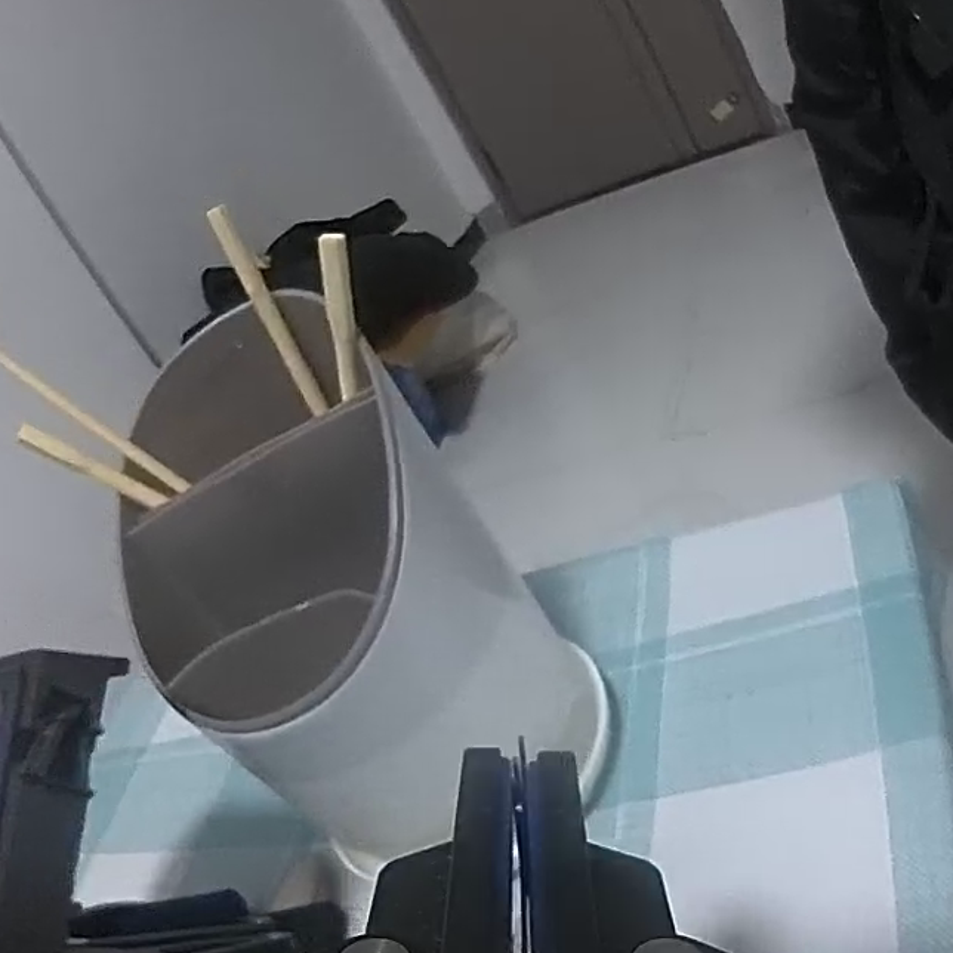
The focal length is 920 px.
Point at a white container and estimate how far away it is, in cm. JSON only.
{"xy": [326, 605], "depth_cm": 25.9}
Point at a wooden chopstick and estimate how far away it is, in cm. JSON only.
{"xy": [169, 478], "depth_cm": 29.4}
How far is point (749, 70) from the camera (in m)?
2.16
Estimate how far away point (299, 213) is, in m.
1.89
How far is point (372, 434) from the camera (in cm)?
26.5
